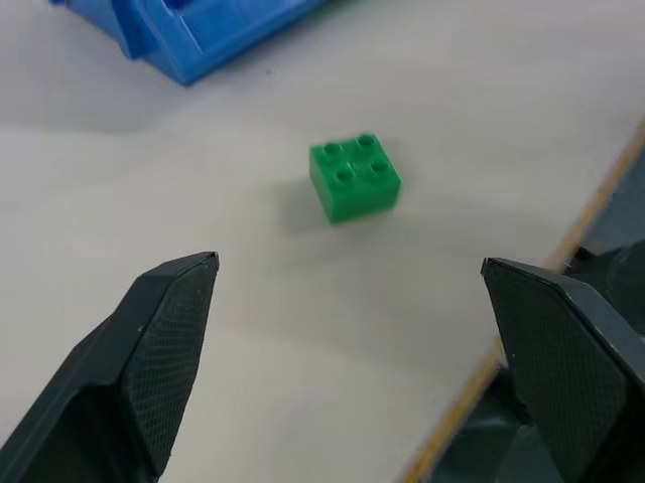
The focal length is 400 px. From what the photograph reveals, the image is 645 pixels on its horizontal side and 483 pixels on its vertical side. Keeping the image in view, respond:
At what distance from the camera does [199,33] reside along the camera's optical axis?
0.20m

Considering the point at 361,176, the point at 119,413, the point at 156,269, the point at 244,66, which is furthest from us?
the point at 244,66

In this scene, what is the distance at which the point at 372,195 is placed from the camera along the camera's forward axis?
179 millimetres

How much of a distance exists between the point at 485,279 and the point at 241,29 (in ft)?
0.60

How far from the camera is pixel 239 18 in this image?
207mm

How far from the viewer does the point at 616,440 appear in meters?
0.06

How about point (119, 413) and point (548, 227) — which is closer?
point (119, 413)

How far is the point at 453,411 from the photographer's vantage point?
0.14 meters

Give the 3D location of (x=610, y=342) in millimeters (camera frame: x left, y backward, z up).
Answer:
(-46, -61, -16)

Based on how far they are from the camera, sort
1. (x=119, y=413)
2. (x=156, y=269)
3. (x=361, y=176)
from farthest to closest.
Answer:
(x=361, y=176) > (x=156, y=269) > (x=119, y=413)

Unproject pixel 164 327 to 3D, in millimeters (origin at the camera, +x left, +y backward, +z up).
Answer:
(27, -68, -15)

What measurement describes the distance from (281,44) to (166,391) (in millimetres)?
246

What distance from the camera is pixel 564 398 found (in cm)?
6.9

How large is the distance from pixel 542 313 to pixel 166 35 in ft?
0.73

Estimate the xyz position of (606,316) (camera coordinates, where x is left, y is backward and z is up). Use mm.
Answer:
(-49, -66, -13)

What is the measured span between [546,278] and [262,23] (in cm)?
20.0

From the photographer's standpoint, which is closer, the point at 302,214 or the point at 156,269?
the point at 156,269

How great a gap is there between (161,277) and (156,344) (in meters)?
0.01

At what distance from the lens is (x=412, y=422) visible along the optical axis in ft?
0.46

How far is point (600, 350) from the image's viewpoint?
6.2cm

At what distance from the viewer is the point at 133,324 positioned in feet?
0.21

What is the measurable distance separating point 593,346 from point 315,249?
0.13 m

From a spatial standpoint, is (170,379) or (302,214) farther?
(302,214)
